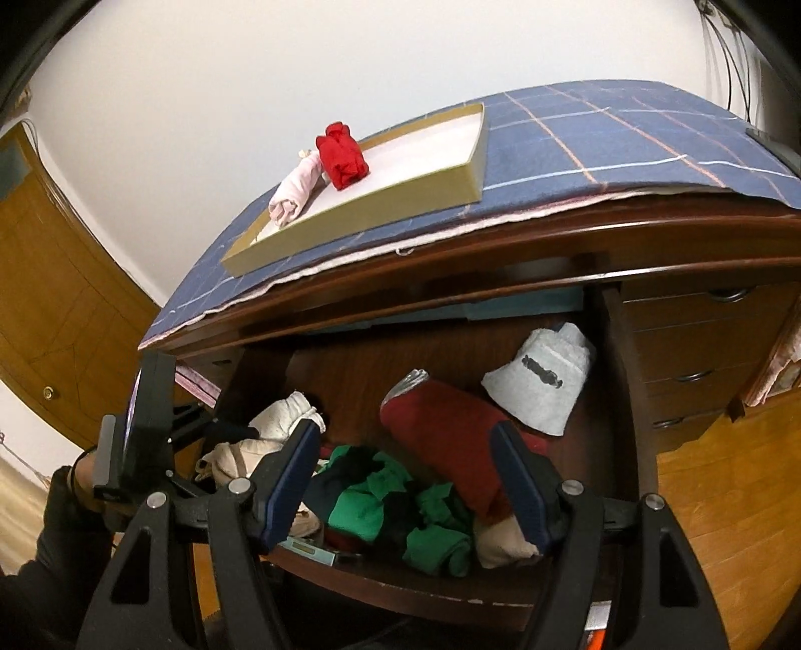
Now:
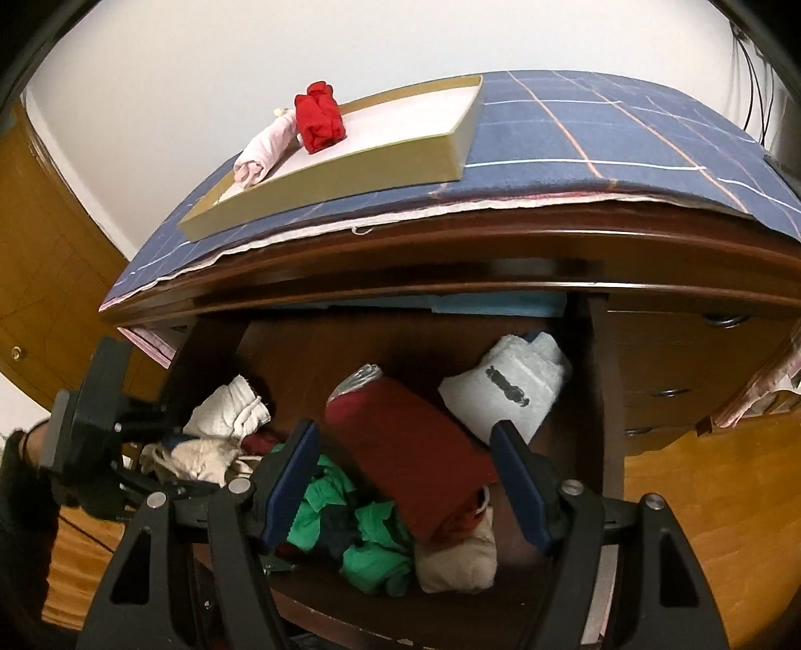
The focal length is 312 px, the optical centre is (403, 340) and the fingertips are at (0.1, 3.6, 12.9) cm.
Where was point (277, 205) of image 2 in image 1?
[321, 236]
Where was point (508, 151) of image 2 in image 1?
[517, 171]
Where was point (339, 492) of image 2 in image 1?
[400, 480]
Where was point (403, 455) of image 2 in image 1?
[457, 439]
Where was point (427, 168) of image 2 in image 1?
[451, 194]
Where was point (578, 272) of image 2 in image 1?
[587, 261]
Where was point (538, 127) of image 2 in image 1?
[539, 145]
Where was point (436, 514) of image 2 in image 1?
[490, 490]
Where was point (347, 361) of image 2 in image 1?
[396, 371]
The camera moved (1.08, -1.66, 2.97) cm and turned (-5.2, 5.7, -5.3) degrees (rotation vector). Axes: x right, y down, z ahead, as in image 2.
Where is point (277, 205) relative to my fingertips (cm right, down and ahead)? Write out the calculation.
Same point in image 1: (321, 236)
Lens distortion: too large to triangulate
Depth ~ 20.9 cm
Right of the camera ~ -9.7 cm
Down from the camera ~ -10.4 cm
Offset = (right, down, depth) - fingertips = (-9.7, -10.4, 20.9) - (0.1, 3.6, 12.9) = (-9.8, -14.0, 8.0) cm
Between the fingers? no
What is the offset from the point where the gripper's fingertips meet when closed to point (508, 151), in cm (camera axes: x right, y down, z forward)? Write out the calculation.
Same point in image 1: (517, 171)
Lens distortion: too large to triangulate
Depth ~ 16.6 cm
Right of the camera ~ 6.8 cm
Down from the camera ~ -12.3 cm
Offset = (right, down, depth) - fingertips = (6.8, -12.3, 16.6) - (0.1, 3.6, 12.9) = (6.7, -15.9, 3.7) cm
Between the fingers? no
